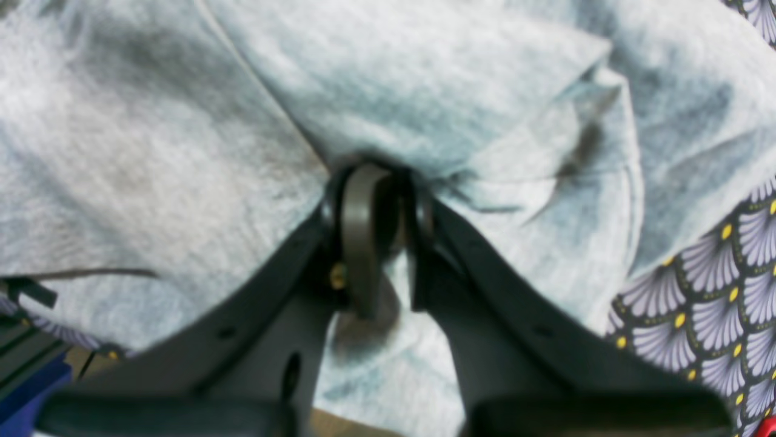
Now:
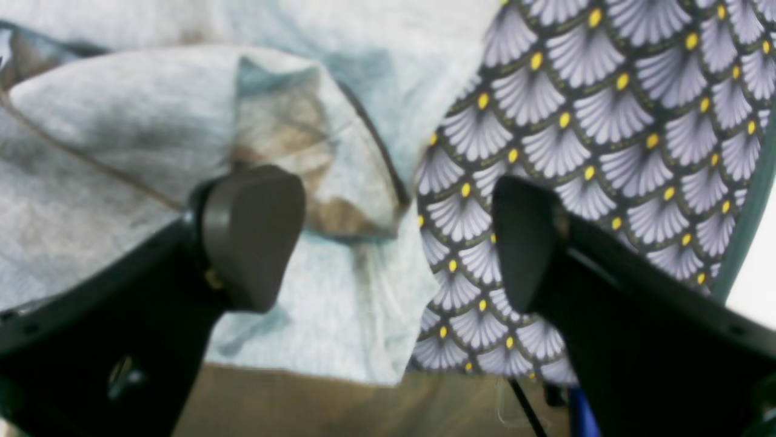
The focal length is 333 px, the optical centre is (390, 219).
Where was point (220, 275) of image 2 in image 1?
on the gripper
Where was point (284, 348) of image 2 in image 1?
[405, 403]
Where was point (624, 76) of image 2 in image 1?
out of view
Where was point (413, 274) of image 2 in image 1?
hidden
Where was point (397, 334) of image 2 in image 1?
hidden
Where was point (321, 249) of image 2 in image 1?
hidden
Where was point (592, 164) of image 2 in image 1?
out of view
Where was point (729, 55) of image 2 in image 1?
out of view
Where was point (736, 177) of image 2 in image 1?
out of view
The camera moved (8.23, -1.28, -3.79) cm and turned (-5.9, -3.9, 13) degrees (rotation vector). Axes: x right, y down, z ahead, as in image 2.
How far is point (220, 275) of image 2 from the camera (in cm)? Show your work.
In image 1: it moves with the camera, so can't triangulate
Depth: about 7.0 cm
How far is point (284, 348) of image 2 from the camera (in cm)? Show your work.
In image 1: (405, 403)
Lens distortion: small
Without the rotation = (405, 403) rotated by (5.9, 3.9, -13) degrees = (462, 352)
Parallax in x = 462 - 284 = 178 px
Pixels from centre = 462 - 390 = 72 px
Depth = (focal length * move right - pixels from centre * move ahead) / parallax = (333 * 8.23 - 72 * (-3.79)) / 178 = (2740.59 - (-272.88)) / 178 = 3013.47 / 178 = 16.9 cm
